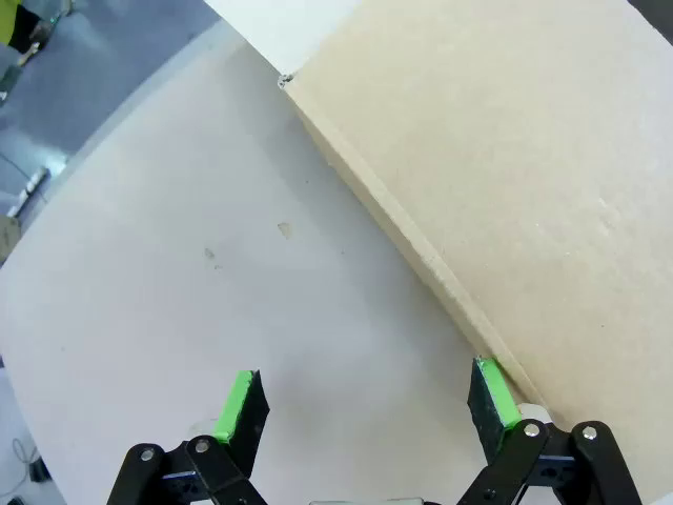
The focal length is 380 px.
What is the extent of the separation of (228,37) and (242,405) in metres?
0.317

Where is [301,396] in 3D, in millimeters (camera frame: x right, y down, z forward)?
(-24, 92, 244)

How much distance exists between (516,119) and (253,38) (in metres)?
0.149

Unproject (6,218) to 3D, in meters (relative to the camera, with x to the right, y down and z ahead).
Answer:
(-1.637, -0.198, 1.377)

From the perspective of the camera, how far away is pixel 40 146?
1.517 m

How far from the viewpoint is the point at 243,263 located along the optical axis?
264mm

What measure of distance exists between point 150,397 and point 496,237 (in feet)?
0.905

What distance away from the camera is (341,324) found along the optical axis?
0.245 meters

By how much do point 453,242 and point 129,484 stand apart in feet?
0.418

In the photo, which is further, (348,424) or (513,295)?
(348,424)

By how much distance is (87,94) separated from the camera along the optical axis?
1.502m

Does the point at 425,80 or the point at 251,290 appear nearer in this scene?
the point at 425,80

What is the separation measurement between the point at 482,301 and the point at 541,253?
0.027 meters

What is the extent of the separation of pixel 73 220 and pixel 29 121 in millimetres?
2097

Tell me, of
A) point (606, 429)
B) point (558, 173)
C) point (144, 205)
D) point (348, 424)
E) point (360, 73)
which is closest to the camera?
point (606, 429)

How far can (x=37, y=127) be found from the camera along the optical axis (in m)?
1.546

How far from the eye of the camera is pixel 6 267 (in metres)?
0.328

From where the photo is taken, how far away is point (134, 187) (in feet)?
0.968

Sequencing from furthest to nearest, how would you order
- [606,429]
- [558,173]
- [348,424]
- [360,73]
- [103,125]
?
[103,125] → [348,424] → [360,73] → [558,173] → [606,429]

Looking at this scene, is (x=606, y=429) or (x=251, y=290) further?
(x=251, y=290)

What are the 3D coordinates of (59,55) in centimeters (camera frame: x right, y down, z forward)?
(-166.4, -121.9, 161.6)

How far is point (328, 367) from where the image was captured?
0.243m

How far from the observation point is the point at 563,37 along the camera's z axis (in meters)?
0.100
